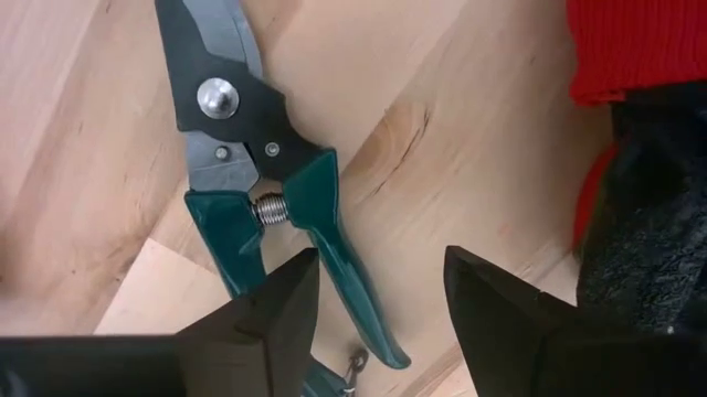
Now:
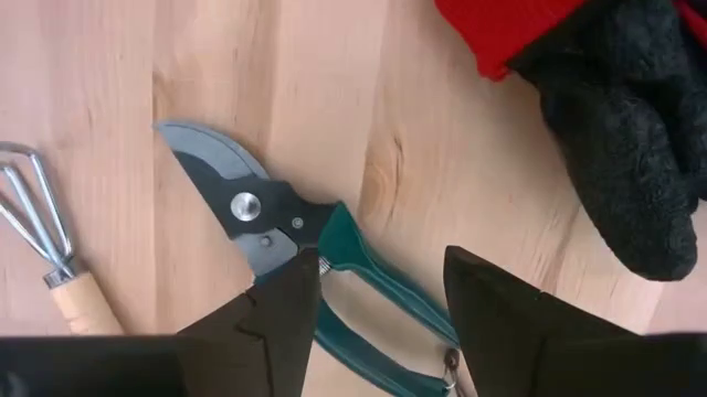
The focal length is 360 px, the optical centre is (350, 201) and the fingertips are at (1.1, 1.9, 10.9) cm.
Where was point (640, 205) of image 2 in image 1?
[637, 300]
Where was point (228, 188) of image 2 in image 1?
[205, 63]
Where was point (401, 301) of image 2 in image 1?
[344, 288]
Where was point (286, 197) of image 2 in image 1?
[272, 114]
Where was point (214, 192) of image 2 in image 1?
[184, 60]
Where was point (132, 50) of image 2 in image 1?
out of view
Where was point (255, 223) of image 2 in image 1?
[220, 125]
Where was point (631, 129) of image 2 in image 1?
[693, 227]
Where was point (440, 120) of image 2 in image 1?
[482, 115]
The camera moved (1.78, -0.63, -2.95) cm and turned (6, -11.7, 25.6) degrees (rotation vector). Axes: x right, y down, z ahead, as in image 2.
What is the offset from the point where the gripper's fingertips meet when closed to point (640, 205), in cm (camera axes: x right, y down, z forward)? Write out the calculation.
Match in image 1: (637, 300)
Lens distortion: small
With the camera's turn undone = (637, 300) rotated by (-6, 11.7, -25.6) degrees = (818, 180)
Shift in x = 818 − 640 = 178 px
Pixels from centre = 818 − 350 = 468 px
Depth = (focal length × move right − pixels from centre × move ahead) ÷ shift = (360 × 1.78 − 468 × (-2.95)) ÷ 178 = (640.8 − (-1380.6)) ÷ 178 = 2021.4 ÷ 178 = 11.4 cm
Right of the camera = (x − centre x) × depth ÷ focal length = (640 − 350) × 11.4 ÷ 360 = 9.2 cm
Down from the camera = (y − centre y) × depth ÷ focal length = (205 − 201) × 11.4 ÷ 360 = 0.1 cm
Offset = (right, down, depth) − fingertips = (9.2, 0.1, 11.4) − (1.1, 1.9, 10.9) = (8.1, -1.8, 0.5) cm
If I closed now, would that point be between the fingertips? no
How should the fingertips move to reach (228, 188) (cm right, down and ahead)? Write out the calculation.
Match in image 1: (205, 63)
Lens distortion: small
With the camera's turn undone = (205, 63) rotated by (-6, 11.7, -25.6) degrees = (253, 165)
Shift in x = 253 − 228 = 25 px
Pixels from centre = 253 − 350 = -97 px
Depth = (focal length × move right − pixels from centre × move ahead) ÷ shift = (360 × 1.78 − (-97) × (-2.95)) ÷ 25 = (640.8 − 286.15) ÷ 25 = 354.65 ÷ 25 = 14.2 cm
Right of the camera = (x − centre x) × depth ÷ focal length = (228 − 350) × 14.2 ÷ 360 = -4.8 cm
Down from the camera = (y − centre y) × depth ÷ focal length = (188 − 201) × 14.2 ÷ 360 = -0.5 cm
Offset = (right, down, depth) − fingertips = (-4.8, -0.5, 14.2) − (1.1, 1.9, 10.9) = (-5.9, -2.4, 3.3) cm
If I closed now, would that point be between the fingertips? no
